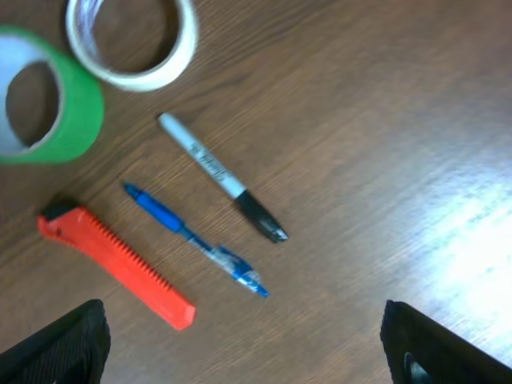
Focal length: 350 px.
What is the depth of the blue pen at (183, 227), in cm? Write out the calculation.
Actual size ≈ 14.2 cm
Edge pixels: (125, 183), (266, 290)
Size in the image = √((266 - 125)² + (290 - 183)²) = 177 px
Depth = focal length × actual size / size in the image = 350 × 14.2 / 177 = 28.1 cm
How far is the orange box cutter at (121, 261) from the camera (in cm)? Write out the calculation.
Actual size ≈ 14.7 cm
Edge pixels: (46, 209), (194, 313)
Size in the image = √((194 - 46)² + (313 - 209)²) = 181 px
Depth = focal length × actual size / size in the image = 350 × 14.7 / 181 = 28.4 cm
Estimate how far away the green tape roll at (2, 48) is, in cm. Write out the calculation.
Actual size ≈ 8.7 cm
Edge pixels: (21, 29), (21, 162)
Size in the image = 162 - 29 = 133 px
Depth = focal length × actual size / size in the image = 350 × 8.7 / 133 = 22.9 cm
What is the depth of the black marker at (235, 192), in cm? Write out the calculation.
Actual size ≈ 13.4 cm
Edge pixels: (162, 115), (282, 241)
Size in the image = √((282 - 162)² + (241 - 115)²) = 174 px
Depth = focal length × actual size / size in the image = 350 × 13.4 / 174 = 27.0 cm
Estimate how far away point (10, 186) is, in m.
0.29
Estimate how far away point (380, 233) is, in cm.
27.4
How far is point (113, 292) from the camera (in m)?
0.29
